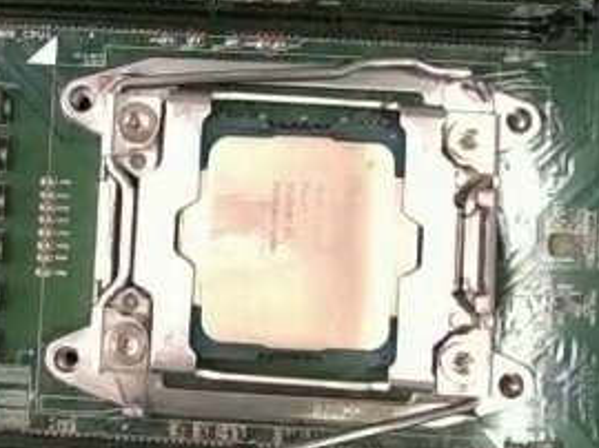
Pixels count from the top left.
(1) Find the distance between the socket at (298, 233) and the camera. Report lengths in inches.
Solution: Depth: 7.3 inches.
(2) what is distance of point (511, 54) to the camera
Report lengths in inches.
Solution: Depth: 7.8 inches.
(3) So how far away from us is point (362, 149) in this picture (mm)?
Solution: Depth: 186 millimetres.
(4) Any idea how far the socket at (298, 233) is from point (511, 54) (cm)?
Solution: About 6.2 centimetres apart.
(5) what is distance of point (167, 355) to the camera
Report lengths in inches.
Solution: That's 7.2 inches.
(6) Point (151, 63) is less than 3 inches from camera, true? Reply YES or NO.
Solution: NO
